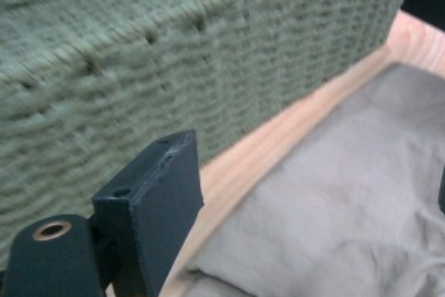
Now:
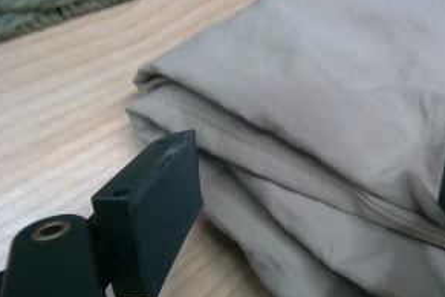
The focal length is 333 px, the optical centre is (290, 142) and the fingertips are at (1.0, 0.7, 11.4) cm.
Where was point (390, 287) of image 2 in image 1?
out of view
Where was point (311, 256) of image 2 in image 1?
out of view
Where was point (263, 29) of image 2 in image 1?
[262, 224]
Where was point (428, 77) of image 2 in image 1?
[376, 223]
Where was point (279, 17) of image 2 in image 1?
[270, 210]
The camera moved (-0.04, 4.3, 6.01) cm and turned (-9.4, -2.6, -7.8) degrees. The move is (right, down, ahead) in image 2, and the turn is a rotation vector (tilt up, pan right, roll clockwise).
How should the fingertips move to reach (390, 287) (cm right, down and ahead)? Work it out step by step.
In image 1: out of view, so can't triangulate
Estimated depth ≈ 8.3 cm
Right of the camera = (x - centre x) * depth / focal length = (390 - 290) * 8.3 / 333 = 2.5 cm
Down from the camera = (y - centre y) * depth / focal length = (287 - 142) * 8.3 / 333 = 3.6 cm
From the fingertips = (right, down, depth) - fingertips = (2.5, 3.6, 8.3) - (1.0, 0.7, 11.4) = (1.5, 2.9, -3.1) cm
Between the fingers? no
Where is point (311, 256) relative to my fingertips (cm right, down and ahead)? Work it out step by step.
In image 1: out of view, so can't triangulate
Estimated depth ≈ 8.8 cm
Right of the camera = (x - centre x) * depth / focal length = (311 - 290) * 8.8 / 333 = 0.6 cm
Down from the camera = (y - centre y) * depth / focal length = (256 - 142) * 8.8 / 333 = 3.0 cm
From the fingertips = (right, down, depth) - fingertips = (0.6, 3.0, 8.8) - (1.0, 0.7, 11.4) = (-0.4, 2.3, -2.6) cm
Between the fingers? maybe
